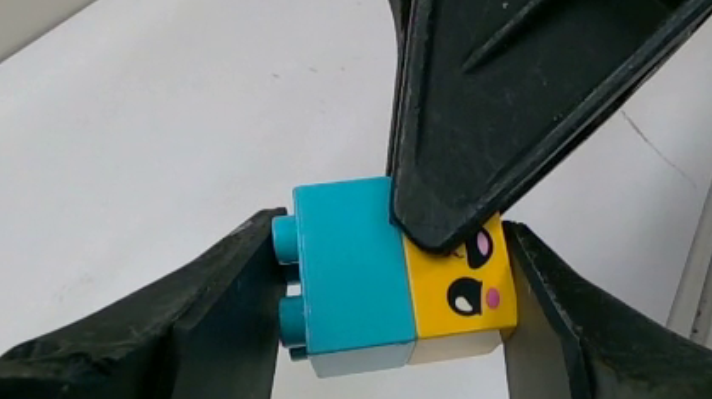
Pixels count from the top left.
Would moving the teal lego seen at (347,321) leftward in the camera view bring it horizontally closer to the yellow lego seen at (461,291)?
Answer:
no
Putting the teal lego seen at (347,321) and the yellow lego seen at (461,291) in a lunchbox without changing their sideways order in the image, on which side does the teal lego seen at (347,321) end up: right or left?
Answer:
left
